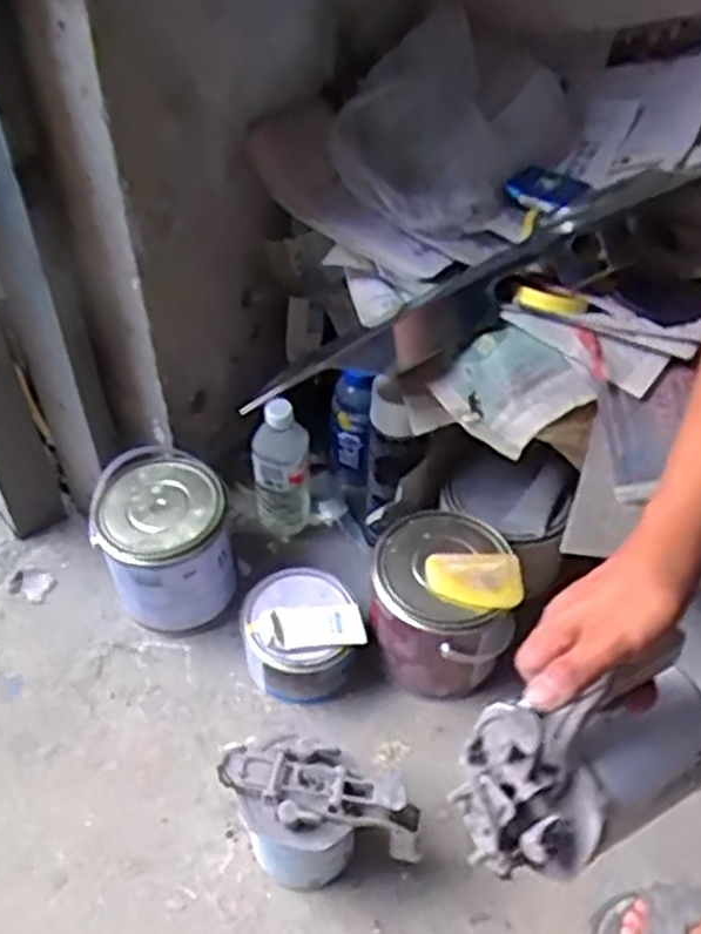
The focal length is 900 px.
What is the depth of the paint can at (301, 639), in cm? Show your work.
Edges: (303, 567), (303, 703)
True size ≈ 16.2 cm
Apparent size = 703 - 567 = 136 px
Depth = focal length × true size / apparent size = 900 × 16.2 / 136 = 107.2 cm
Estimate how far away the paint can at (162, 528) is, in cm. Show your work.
Edges: (159, 445), (159, 632)
True size ≈ 23.4 cm
Apparent size = 632 - 445 = 187 px
Depth = focal length × true size / apparent size = 900 × 23.4 / 187 = 112.6 cm
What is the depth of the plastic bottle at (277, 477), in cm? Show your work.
Edges: (278, 397), (281, 540)
True size ≈ 18.5 cm
Apparent size = √((281 - 278)² + (540 - 397)²) = 143 px
Depth = focal length × true size / apparent size = 900 × 18.5 / 143 = 116.4 cm
